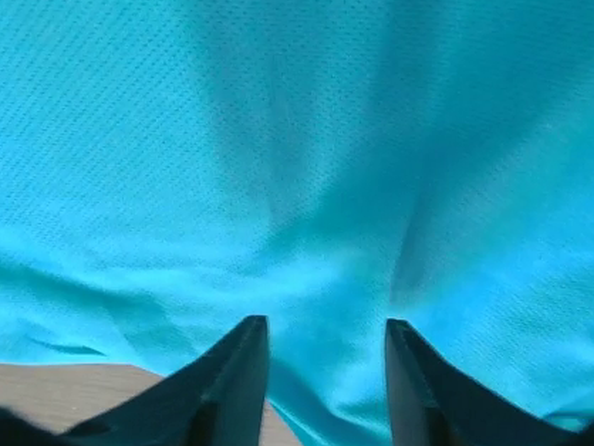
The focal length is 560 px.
[INFO] the turquoise cloth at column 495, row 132 camera depth: 5.0 inches.
[INFO] required lateral move for the turquoise cloth: Right.
